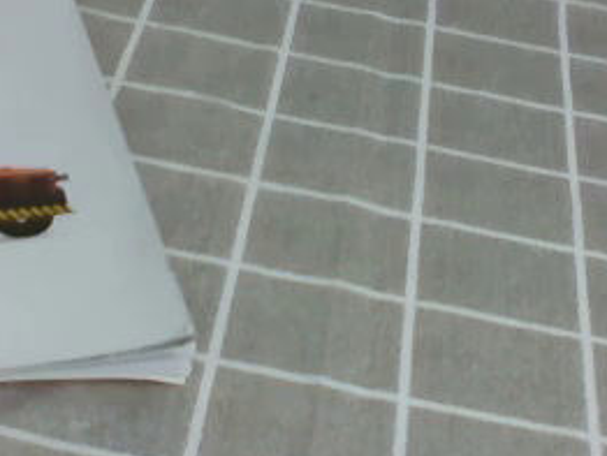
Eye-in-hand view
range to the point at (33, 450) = 306 mm
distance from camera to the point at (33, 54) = 419 mm
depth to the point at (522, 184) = 429 mm
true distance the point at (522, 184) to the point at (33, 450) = 186 mm
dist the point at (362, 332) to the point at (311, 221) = 46 mm
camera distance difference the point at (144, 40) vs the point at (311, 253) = 69 mm
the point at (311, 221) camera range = 393 mm
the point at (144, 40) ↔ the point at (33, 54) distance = 44 mm
